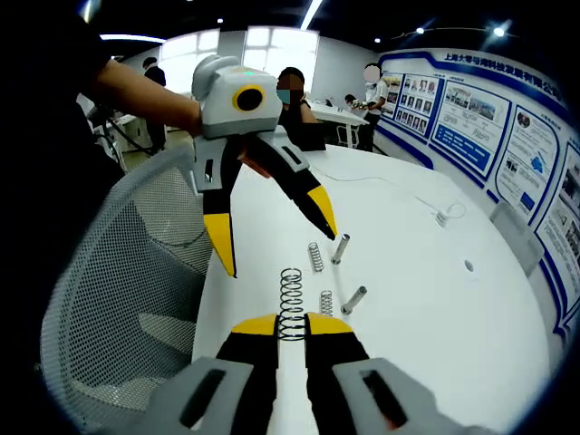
**Question:** Estimate the camera's range to point (314,66).
**Answer:** 320.7 centimeters from the camera.

**Question:** Estimate the camera's range to point (249,111).
**Answer:** 14.4 centimeters from the camera.

**Question:** Estimate the camera's range to point (374,159).
**Answer:** 76.1 centimeters from the camera.

